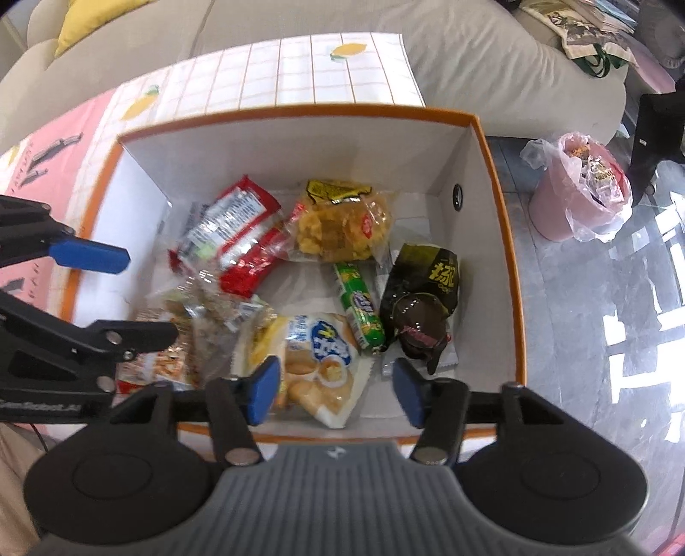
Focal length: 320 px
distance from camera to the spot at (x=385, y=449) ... 56 millimeters
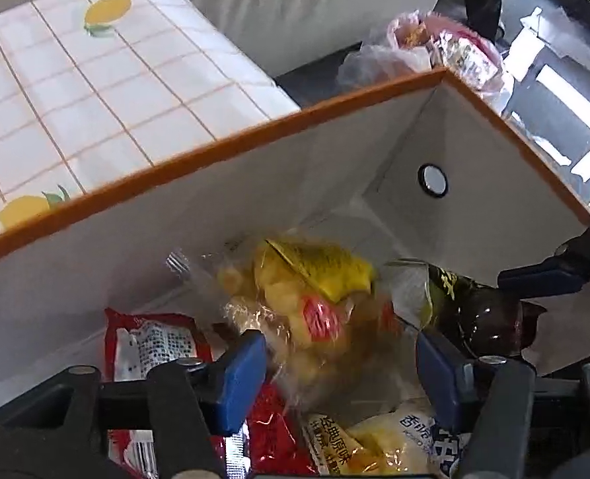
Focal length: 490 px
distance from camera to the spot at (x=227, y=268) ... 256 millimeters
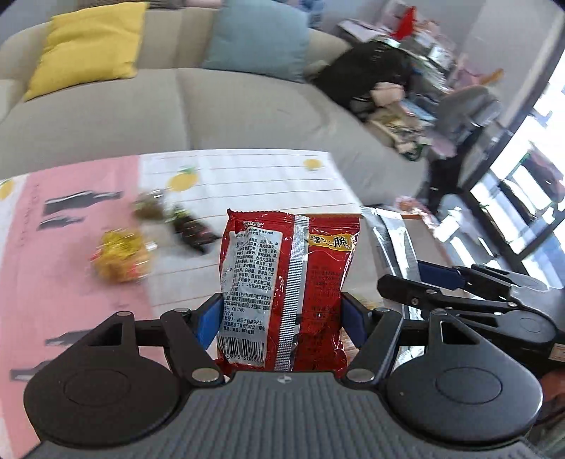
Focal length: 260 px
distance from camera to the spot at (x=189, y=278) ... 366 millimeters
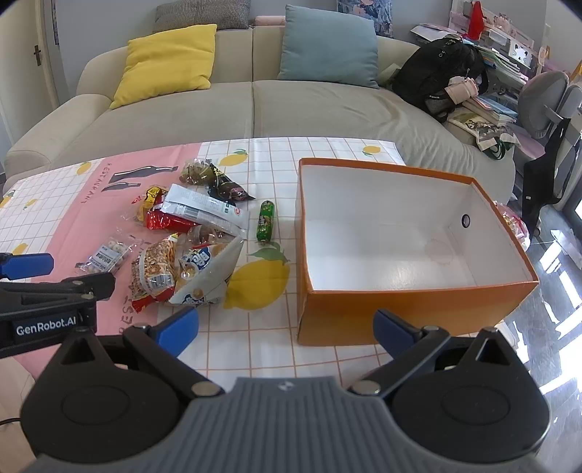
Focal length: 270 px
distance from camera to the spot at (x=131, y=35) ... 943 millimeters
